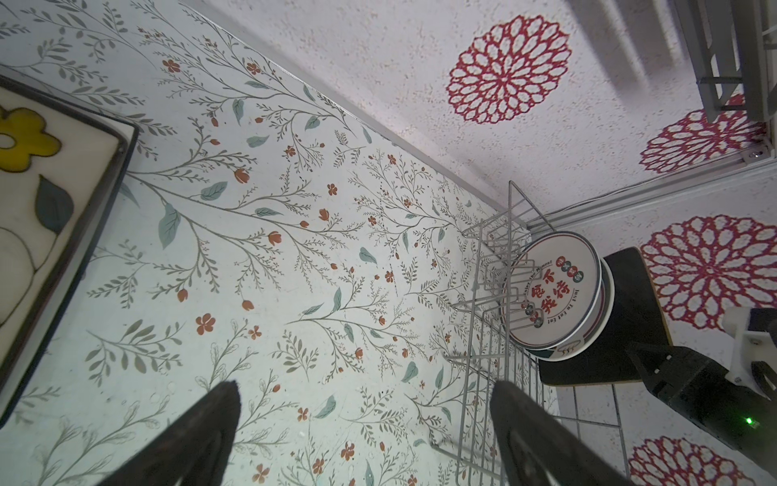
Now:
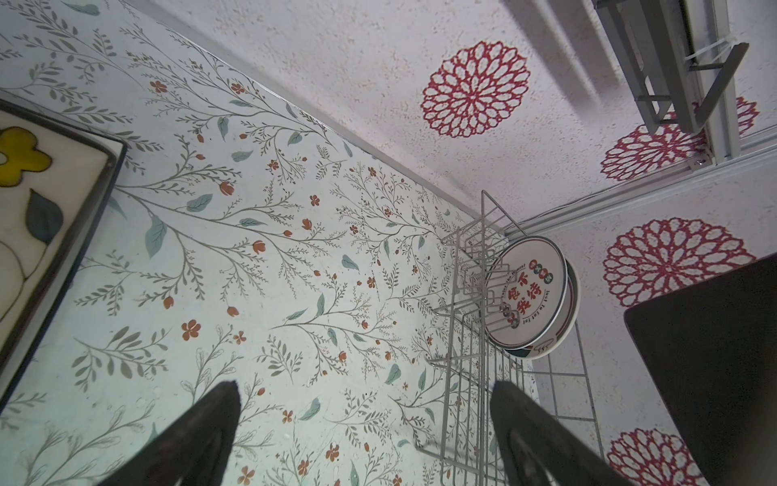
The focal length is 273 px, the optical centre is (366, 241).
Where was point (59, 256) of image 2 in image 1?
[69, 247]
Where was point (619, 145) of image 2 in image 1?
[664, 133]
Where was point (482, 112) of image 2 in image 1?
[513, 96]
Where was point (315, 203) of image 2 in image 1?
[332, 192]
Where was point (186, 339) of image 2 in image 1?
[200, 333]
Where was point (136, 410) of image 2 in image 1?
[150, 405]
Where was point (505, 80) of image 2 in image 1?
[542, 60]
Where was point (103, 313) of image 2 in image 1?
[117, 305]
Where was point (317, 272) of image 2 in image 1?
[334, 265]
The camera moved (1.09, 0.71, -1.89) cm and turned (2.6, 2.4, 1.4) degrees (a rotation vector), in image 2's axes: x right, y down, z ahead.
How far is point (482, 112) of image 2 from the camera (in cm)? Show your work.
Match in image 1: (513, 96)
Lens distortion: small, but non-square pixels can throw off triangulation
Depth by eye ≈ 49.1 cm
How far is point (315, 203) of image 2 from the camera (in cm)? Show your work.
Match in image 1: (332, 192)
Lens distortion: small
Without the rotation = (332, 192) rotated by (-2.6, -2.4, -1.4) degrees = (320, 205)
Parallax in x = 320 - 315 = 5 px, too small to triangulate
Depth by eye ≈ 39.5 cm
